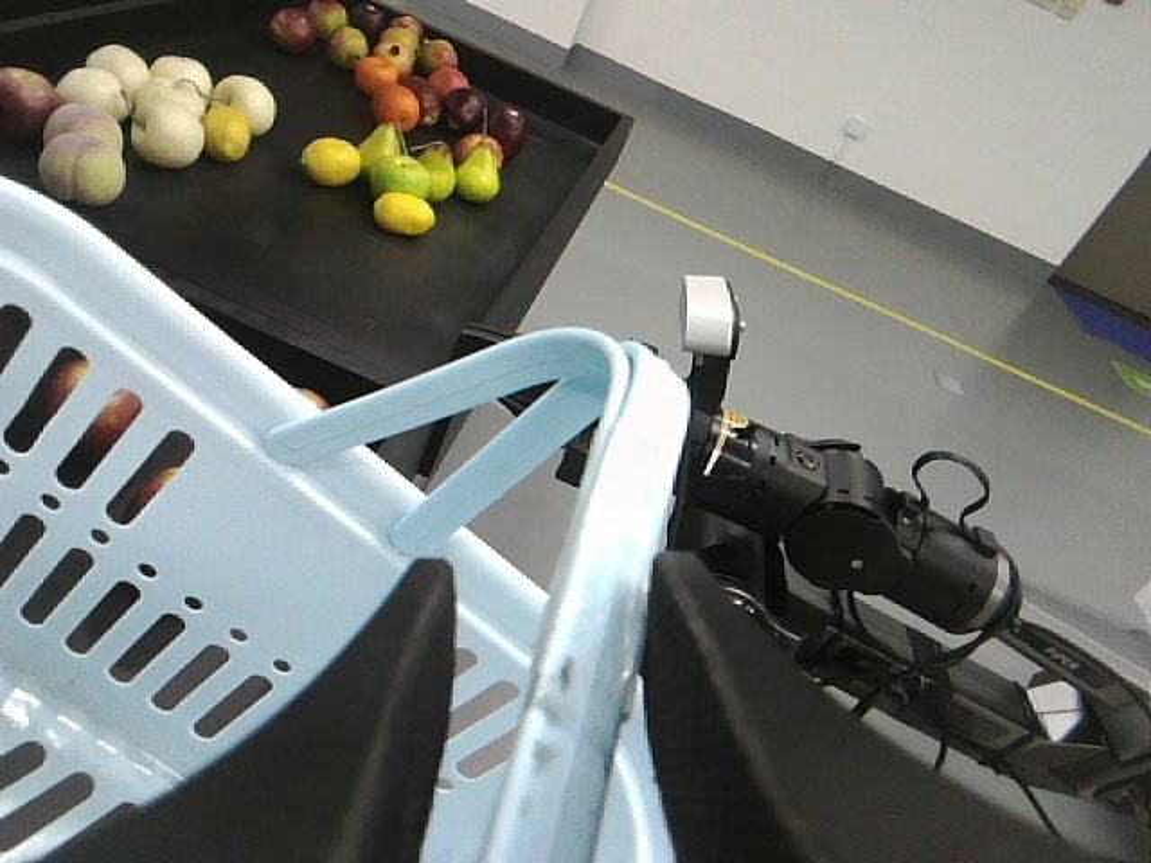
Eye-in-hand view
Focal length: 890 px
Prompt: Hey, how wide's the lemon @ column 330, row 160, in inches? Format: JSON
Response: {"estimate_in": 3.1}

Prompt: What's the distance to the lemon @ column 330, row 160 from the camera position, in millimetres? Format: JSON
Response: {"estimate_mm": 1189}

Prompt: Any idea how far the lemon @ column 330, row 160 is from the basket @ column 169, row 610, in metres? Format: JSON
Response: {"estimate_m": 1.008}

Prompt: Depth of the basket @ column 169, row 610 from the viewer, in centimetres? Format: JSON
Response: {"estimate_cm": 27.3}

